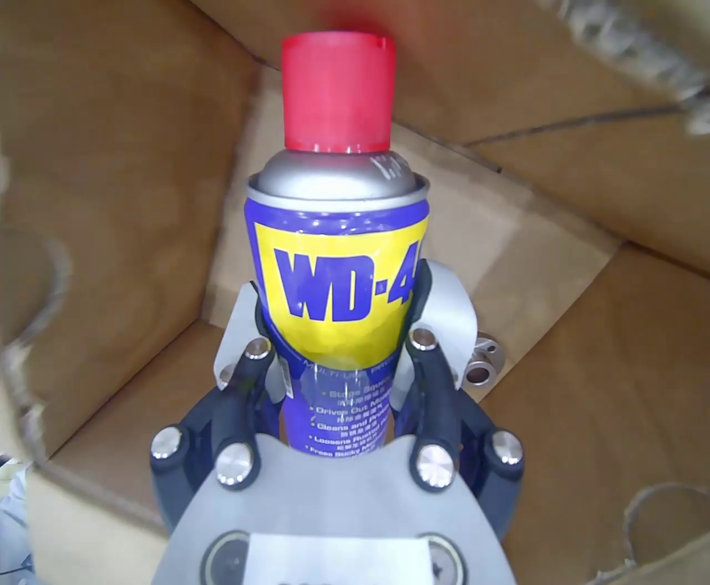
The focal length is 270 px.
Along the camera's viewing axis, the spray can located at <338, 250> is 0.07m out.
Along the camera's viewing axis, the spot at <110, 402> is 0.16m out.
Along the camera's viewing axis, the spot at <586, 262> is 0.19m out.
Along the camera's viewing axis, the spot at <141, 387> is 0.17m out.
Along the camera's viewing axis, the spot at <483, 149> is 0.15m out.
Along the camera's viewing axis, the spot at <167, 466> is 0.06m out.
